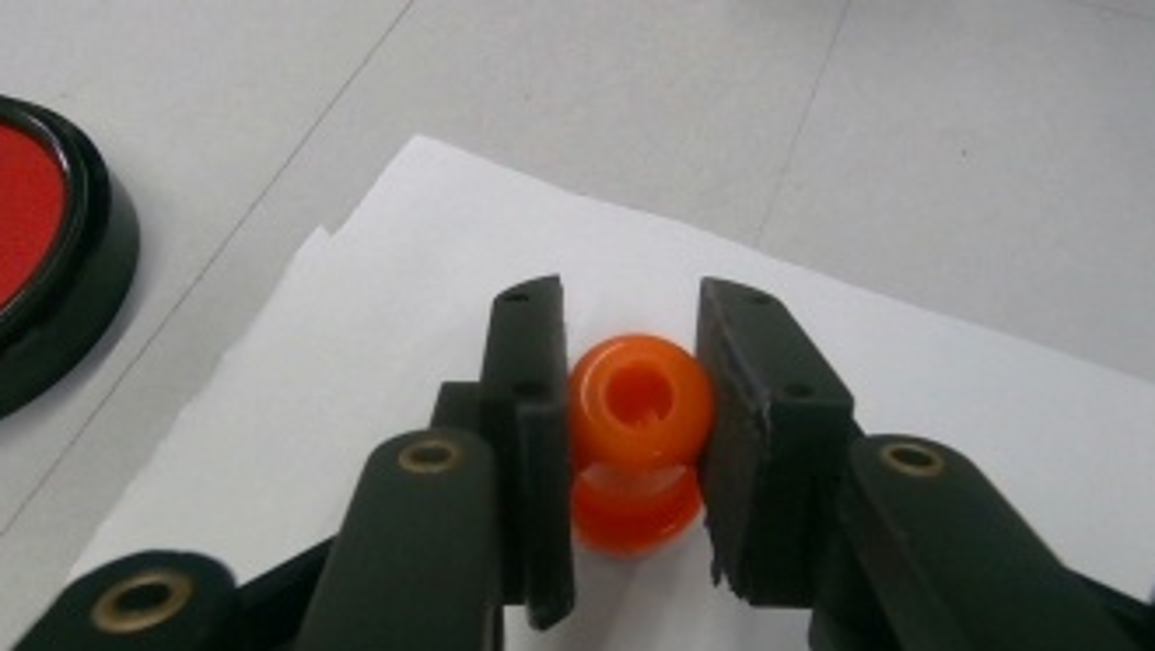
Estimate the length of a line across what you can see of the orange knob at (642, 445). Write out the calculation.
Physical size: about 3.1 cm
Opposite edges: (642, 337), (642, 551)
Size in the image = 551 - 337 = 214 px
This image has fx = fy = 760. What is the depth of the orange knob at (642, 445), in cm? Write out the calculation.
Depth = focal length * physical size / size in the image = 760 * 3.1 / 214 = 11.0 cm
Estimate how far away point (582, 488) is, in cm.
10.4
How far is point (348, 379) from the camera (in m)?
0.128
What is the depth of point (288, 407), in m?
0.125
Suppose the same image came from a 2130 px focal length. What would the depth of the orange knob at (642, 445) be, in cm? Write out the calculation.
Depth = focal length * physical size / size in the image = 2130 * 3.1 / 214 = 30.9 cm
